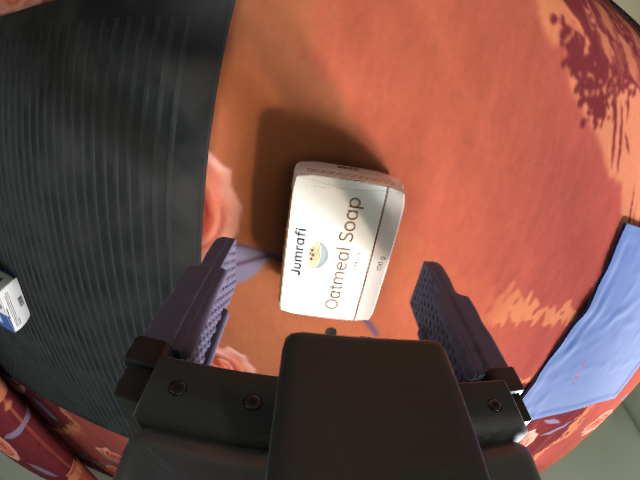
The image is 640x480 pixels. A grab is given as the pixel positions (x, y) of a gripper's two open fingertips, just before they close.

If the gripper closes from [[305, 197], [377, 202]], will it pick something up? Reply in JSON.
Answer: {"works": false, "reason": "too_narrow"}

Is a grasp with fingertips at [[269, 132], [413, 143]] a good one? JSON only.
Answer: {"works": false, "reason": "misses"}

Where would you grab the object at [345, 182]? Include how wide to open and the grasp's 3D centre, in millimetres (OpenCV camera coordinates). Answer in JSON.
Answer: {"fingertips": [[269, 228], [396, 246]], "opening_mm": 82, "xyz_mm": [9, -1, 195]}

